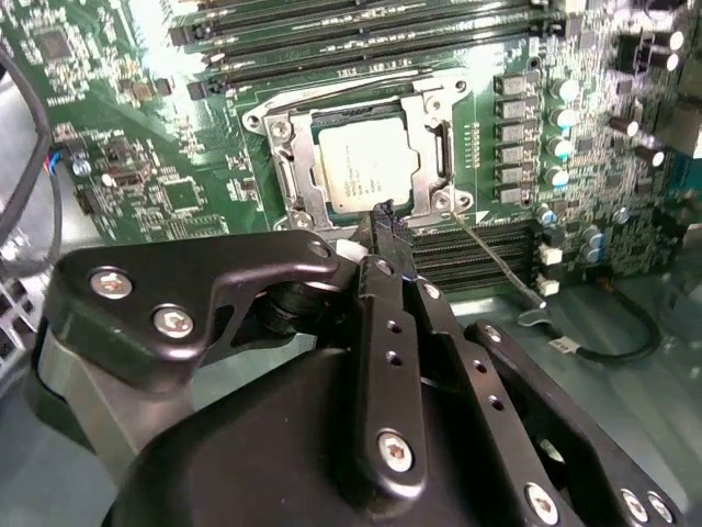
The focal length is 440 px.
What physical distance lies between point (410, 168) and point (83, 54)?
0.15m

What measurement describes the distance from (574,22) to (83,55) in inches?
7.83

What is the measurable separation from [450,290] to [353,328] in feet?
0.53

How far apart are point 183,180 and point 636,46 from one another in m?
0.21

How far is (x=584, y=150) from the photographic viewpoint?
0.679 ft

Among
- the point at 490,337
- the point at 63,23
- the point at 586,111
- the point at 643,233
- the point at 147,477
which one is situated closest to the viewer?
the point at 147,477

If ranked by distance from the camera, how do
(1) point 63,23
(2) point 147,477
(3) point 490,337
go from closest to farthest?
(2) point 147,477 < (3) point 490,337 < (1) point 63,23

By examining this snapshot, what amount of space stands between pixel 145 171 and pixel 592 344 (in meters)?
0.23

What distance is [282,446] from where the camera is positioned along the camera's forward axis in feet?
0.21

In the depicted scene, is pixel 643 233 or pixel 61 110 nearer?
pixel 61 110

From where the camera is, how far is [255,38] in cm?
17.7

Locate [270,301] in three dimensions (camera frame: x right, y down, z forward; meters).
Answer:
(-0.020, 0.010, 0.107)

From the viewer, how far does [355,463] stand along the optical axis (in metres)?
0.06

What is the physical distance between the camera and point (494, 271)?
0.790ft

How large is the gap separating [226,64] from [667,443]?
23.4 centimetres

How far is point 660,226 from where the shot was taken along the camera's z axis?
22.4cm

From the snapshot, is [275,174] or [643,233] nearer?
[275,174]

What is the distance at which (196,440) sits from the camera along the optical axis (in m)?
0.06

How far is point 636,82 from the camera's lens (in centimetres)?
19.1

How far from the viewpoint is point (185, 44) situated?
17.0 centimetres

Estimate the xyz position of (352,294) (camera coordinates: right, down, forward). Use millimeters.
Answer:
(1, 8, 110)

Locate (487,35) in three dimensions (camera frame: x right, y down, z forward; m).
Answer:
(0.057, -0.094, 0.179)

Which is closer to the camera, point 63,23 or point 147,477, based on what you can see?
point 147,477
